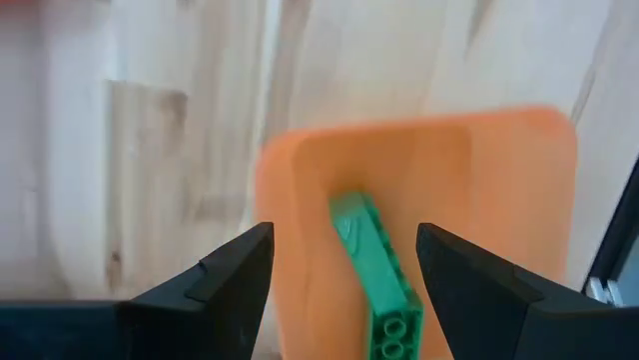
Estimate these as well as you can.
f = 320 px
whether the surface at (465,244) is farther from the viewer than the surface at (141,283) no
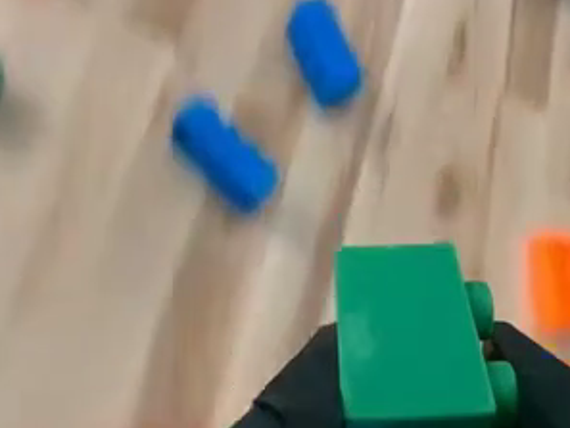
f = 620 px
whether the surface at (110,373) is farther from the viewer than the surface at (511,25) no
